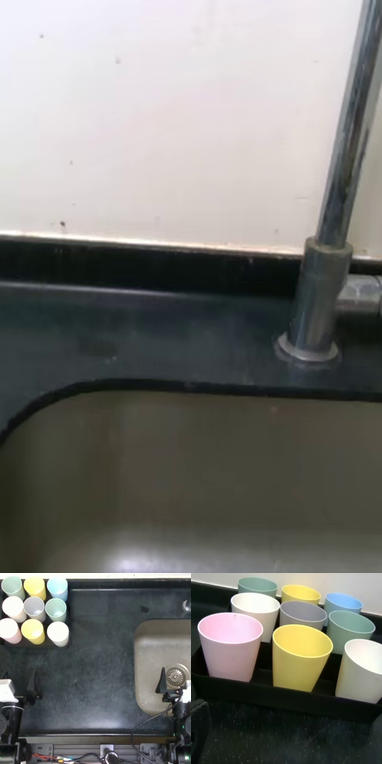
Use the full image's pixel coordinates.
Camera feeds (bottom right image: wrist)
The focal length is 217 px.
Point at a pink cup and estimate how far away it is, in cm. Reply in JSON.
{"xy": [230, 645], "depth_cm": 23.8}
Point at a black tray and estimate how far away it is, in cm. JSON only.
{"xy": [286, 696], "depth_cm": 27.2}
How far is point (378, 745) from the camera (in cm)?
27.1
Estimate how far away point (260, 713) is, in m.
0.28
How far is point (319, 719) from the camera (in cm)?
28.7
